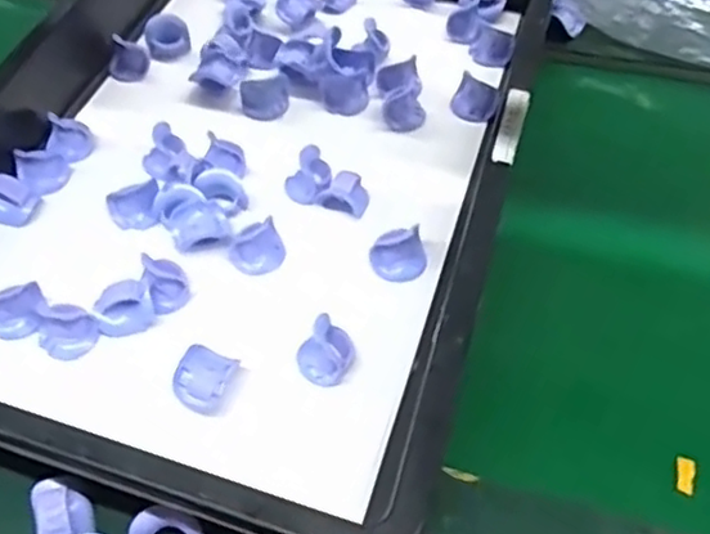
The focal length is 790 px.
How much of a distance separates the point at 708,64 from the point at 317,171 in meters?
0.355

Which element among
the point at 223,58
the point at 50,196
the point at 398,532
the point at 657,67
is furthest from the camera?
the point at 657,67

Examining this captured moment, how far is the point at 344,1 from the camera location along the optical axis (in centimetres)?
71.3

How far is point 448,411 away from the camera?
377mm

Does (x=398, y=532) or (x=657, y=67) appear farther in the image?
(x=657, y=67)

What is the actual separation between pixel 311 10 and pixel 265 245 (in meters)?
0.266

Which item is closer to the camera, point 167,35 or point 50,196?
point 50,196

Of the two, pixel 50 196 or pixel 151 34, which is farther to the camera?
pixel 151 34

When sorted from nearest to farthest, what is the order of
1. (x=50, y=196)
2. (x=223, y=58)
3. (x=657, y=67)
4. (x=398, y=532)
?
(x=398, y=532) → (x=50, y=196) → (x=223, y=58) → (x=657, y=67)

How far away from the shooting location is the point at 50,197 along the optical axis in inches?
22.04

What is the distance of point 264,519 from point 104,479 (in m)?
0.078

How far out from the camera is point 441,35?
27.24 inches

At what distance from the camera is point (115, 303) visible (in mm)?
472

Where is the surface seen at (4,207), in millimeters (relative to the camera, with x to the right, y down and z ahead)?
(-246, -41, 530)

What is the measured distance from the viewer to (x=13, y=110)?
1.813ft

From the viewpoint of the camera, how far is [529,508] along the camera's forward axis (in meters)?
0.435

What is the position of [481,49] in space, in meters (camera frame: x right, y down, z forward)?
(0.106, -0.184, 0.668)

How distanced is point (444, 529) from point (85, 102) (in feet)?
1.427

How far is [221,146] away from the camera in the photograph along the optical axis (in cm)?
55.7

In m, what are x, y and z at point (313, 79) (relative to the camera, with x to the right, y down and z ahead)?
(-0.034, -0.153, 0.631)

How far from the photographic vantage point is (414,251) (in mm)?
519

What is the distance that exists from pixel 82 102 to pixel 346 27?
0.249 metres
